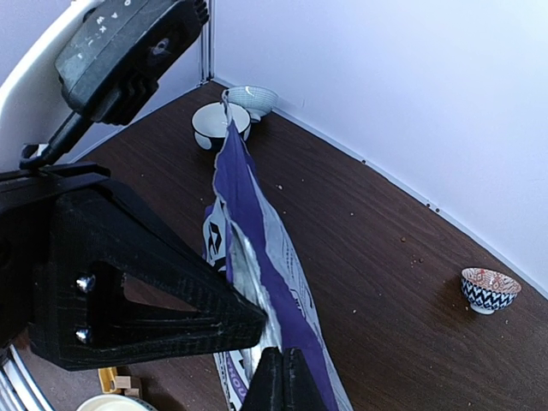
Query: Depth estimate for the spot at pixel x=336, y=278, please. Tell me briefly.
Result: 435 millimetres or so.
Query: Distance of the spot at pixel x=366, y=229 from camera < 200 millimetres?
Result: no
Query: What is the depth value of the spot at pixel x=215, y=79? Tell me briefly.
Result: 750 millimetres.
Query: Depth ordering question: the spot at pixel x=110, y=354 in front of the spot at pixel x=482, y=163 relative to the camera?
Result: yes
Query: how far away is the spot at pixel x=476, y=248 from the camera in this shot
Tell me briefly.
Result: Somewhere near 506 millimetres.
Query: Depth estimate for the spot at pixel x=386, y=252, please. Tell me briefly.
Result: 474 millimetres, roughly.
